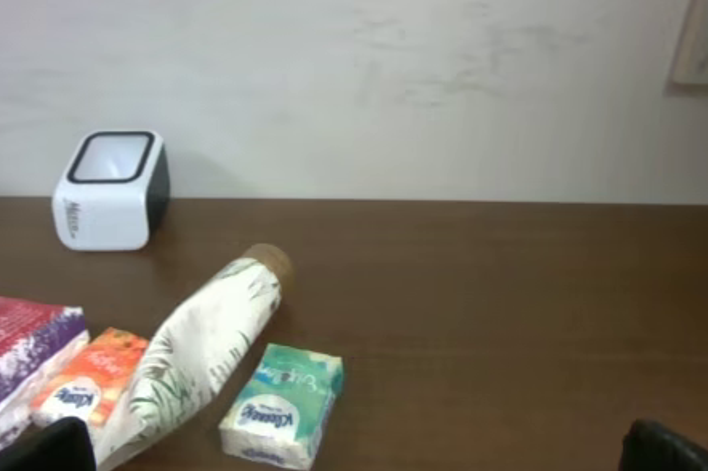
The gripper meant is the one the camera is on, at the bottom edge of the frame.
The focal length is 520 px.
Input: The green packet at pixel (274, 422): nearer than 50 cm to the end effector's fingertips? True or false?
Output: true
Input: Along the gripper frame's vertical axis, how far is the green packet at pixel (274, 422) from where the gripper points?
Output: down 13.0 cm
